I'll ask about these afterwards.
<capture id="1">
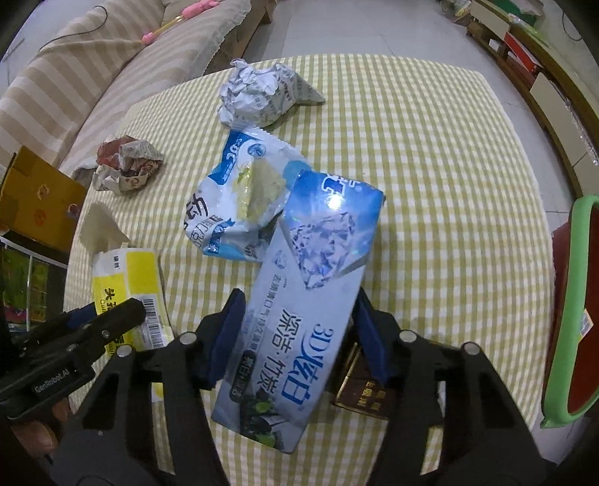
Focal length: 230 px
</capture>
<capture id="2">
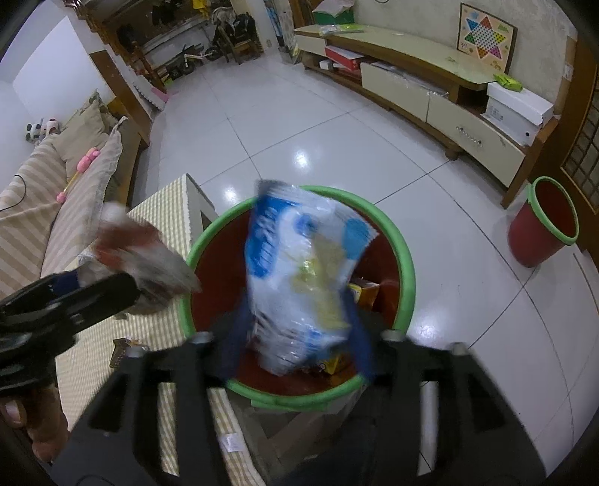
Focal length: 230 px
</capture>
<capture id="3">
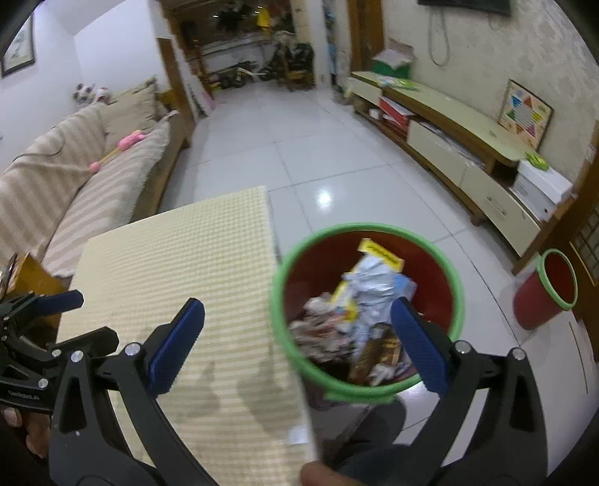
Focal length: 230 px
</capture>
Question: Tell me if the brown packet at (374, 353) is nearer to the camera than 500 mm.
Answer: yes

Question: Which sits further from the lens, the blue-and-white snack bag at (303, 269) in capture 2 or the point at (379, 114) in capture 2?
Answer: The point at (379, 114) in capture 2 is more distant.

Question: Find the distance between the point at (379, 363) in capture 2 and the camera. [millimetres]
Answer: Roughly 69 mm.

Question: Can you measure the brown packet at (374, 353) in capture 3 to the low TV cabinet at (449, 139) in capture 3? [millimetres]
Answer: Close to 1146 mm.

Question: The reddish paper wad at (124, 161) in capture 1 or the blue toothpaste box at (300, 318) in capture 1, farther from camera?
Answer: It's the reddish paper wad.

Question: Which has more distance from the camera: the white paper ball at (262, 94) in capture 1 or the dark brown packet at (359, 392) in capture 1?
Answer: The more distant is the white paper ball.

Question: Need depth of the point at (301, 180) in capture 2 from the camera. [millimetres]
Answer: Maybe 938 mm.

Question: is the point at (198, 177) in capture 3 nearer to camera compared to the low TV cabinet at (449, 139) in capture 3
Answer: no

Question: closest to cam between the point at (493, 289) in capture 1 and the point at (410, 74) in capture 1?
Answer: Looks like the point at (493, 289) in capture 1.

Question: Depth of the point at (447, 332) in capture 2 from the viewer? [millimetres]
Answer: 522 mm from the camera.

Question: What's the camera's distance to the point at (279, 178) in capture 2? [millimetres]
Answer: I'd say 973 mm.

